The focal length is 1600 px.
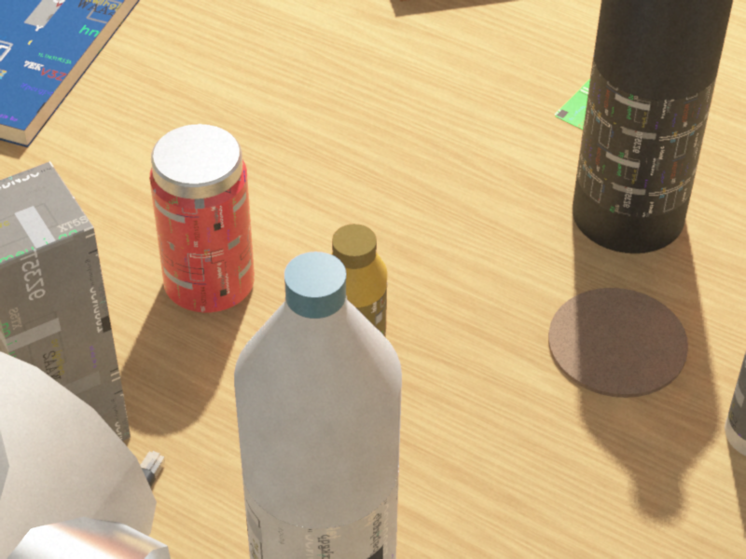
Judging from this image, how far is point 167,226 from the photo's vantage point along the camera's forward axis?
1108mm

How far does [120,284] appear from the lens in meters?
1.19

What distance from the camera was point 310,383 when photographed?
79.5 centimetres

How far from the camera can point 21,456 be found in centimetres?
52.5

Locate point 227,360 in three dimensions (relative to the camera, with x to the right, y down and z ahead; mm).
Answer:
(-104, 58, 1142)

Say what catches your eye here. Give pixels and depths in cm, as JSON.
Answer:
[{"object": "box", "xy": [57, 293], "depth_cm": 96.1}, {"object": "coaster", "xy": [617, 342], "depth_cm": 115.0}]

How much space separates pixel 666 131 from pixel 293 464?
43.6 centimetres

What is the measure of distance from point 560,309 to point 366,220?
17.2 centimetres

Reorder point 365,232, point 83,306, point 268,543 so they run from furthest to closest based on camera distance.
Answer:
point 365,232, point 83,306, point 268,543

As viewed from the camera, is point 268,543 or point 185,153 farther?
point 185,153

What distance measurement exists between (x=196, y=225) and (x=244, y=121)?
0.23 metres

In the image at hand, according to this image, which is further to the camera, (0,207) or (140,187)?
(140,187)

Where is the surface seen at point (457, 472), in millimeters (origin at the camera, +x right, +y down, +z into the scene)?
(57, 131, 1077)

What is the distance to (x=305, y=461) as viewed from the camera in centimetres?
81.8

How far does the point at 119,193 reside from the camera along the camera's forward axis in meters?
1.25

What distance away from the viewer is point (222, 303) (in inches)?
45.66

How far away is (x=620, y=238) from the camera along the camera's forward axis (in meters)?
1.21

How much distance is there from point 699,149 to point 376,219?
25.1cm
